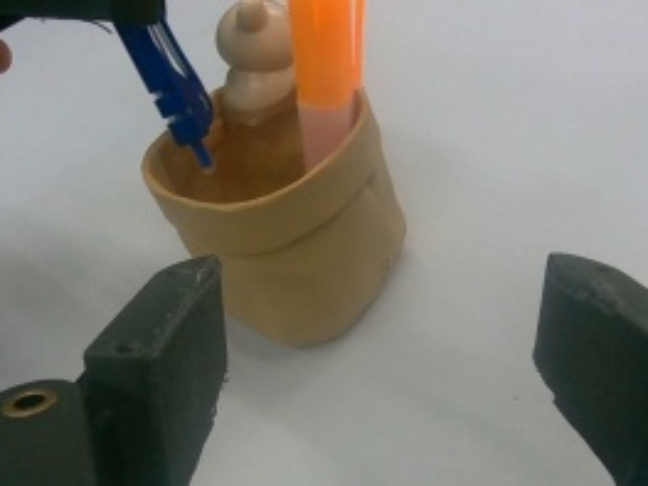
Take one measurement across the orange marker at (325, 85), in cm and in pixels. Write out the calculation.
Physical size ≈ 1.9 cm
Edges: (296, 85), (360, 85)
Size in the image = 360 - 296 = 64 px
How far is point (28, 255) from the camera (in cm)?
27.1
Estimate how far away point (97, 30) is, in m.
0.44
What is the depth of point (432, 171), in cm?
26.2
